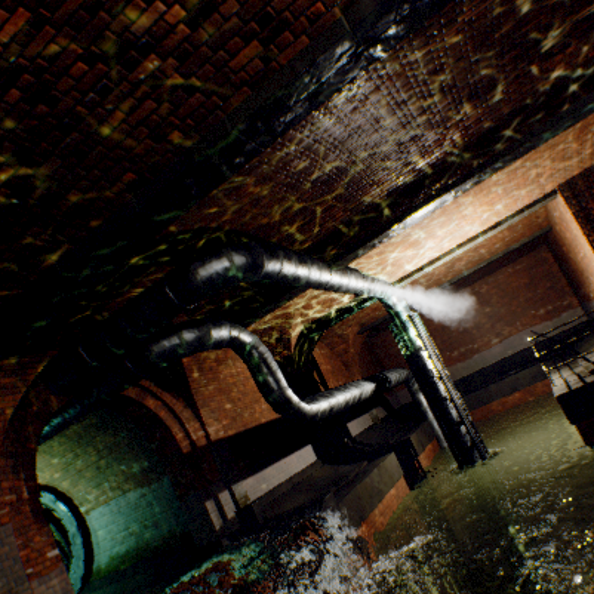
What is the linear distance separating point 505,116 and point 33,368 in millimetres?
8035

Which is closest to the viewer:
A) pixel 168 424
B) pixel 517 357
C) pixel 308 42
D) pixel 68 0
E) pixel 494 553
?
pixel 68 0

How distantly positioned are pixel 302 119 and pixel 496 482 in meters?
11.2

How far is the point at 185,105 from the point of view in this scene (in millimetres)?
4272

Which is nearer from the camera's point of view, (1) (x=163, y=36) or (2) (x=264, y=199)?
(1) (x=163, y=36)

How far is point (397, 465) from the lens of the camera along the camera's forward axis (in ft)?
42.3

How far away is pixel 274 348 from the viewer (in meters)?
14.6

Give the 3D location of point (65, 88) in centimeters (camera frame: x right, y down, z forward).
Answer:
(-169, -151, 385)

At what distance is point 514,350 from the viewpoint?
21.1 metres

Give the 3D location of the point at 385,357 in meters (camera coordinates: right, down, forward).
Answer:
(4.65, 3.23, 23.91)

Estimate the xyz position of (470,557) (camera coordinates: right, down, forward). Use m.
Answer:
(5.56, 8.35, 13.90)

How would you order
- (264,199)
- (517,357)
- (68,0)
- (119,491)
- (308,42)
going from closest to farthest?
(68,0), (308,42), (264,199), (119,491), (517,357)

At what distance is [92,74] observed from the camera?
12.5 ft

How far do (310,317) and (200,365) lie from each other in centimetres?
442

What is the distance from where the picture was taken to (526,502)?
1762 cm

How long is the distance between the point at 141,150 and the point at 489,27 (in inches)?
158

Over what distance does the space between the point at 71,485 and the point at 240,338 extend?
7.10 m

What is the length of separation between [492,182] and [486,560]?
11.5 meters

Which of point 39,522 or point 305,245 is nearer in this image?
point 39,522

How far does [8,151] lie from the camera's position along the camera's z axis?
414 centimetres

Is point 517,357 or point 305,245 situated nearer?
point 305,245

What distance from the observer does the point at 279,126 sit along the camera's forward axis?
4.68m

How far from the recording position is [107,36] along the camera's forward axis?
362 centimetres
